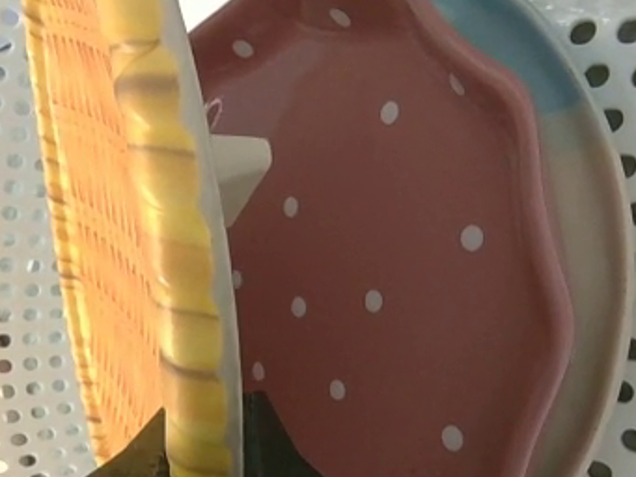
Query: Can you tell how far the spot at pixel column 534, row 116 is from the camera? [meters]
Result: 0.167 meters
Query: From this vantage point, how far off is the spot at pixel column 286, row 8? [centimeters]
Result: 22.7 centimeters
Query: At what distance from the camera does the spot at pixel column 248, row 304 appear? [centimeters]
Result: 24.4 centimeters
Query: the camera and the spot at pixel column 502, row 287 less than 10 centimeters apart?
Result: nope
